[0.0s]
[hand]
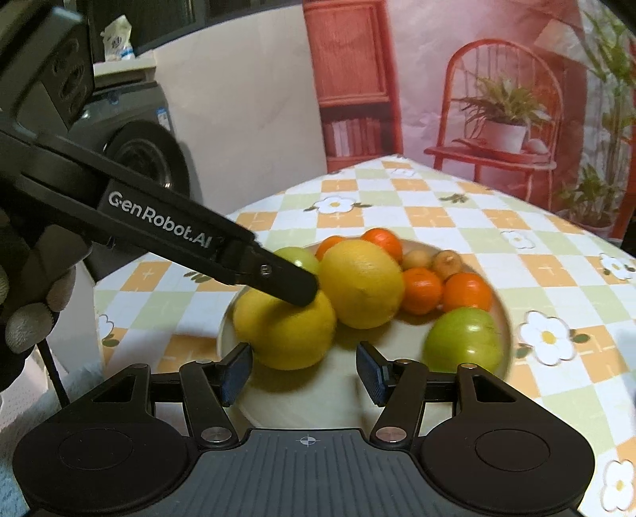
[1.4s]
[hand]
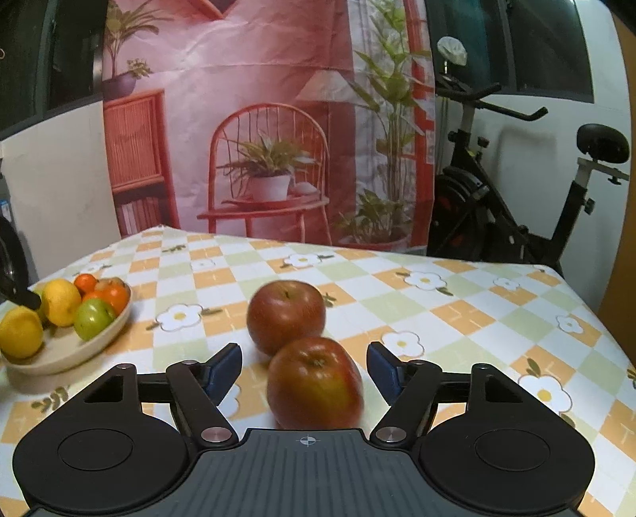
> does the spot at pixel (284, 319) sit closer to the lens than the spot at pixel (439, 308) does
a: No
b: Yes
b
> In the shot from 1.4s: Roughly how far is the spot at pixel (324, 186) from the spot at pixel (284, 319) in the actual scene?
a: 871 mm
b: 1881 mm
a
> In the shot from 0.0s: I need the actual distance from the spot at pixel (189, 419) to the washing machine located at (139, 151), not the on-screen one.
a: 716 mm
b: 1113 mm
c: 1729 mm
b
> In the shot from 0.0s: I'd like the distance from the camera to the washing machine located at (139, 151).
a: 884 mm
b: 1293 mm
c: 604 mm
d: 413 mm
a
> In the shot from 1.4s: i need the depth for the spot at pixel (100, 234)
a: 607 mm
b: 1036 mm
b
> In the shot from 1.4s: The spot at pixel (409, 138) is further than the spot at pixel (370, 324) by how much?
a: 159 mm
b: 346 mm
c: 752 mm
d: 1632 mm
c
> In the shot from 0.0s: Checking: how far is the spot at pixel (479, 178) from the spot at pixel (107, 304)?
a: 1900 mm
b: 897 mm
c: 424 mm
b
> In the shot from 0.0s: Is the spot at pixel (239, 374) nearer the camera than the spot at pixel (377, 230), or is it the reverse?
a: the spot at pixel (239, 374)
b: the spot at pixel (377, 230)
a
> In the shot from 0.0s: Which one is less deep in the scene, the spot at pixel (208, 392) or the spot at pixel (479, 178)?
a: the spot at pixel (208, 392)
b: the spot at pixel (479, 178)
a
